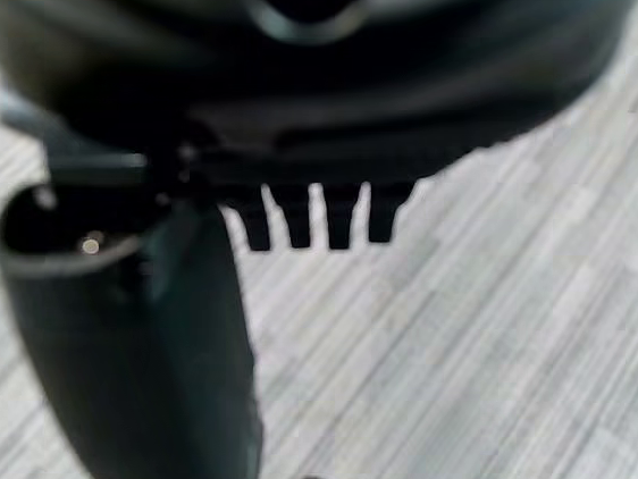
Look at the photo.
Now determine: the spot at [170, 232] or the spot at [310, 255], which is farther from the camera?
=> the spot at [310, 255]
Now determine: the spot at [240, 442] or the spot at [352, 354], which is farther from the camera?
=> the spot at [352, 354]
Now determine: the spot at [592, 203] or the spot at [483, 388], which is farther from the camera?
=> the spot at [592, 203]
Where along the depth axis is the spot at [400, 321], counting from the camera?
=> around 62.1 centimeters
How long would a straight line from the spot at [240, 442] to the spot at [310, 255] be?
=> around 60.4 centimeters
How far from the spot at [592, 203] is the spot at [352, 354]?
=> around 55.3 centimeters
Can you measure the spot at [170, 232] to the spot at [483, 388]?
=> around 63.9 centimeters
